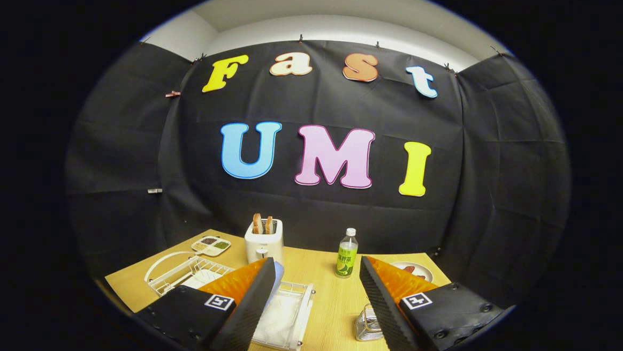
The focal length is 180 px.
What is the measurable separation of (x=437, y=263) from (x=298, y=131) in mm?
1173

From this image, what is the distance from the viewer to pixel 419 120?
0.737 meters

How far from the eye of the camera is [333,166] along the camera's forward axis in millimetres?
751

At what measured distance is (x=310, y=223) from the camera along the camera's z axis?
76.3 cm

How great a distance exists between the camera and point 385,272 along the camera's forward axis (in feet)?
0.313

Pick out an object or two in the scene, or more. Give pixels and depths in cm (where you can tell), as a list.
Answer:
- dish rack (188, 272): 38.4 cm
- bench (327, 315): 30.8 cm
- plate (278, 275)
- wire basket (367, 326)

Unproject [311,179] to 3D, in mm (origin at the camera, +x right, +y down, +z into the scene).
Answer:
(-1, 18, 759)

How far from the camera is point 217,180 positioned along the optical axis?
0.793 meters

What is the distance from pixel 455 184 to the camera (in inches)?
28.87

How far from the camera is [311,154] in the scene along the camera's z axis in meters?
0.756

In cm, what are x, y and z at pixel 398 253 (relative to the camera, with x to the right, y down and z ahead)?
(45.3, 45.9, 74.8)

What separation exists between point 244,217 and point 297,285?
0.520 m

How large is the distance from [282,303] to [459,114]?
1345mm

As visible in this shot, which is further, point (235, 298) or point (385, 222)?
point (385, 222)

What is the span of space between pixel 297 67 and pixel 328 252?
3.459 ft

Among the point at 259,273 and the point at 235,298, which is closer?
the point at 235,298

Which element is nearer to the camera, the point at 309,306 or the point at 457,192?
the point at 309,306

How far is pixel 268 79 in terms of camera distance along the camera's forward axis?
77.1 centimetres
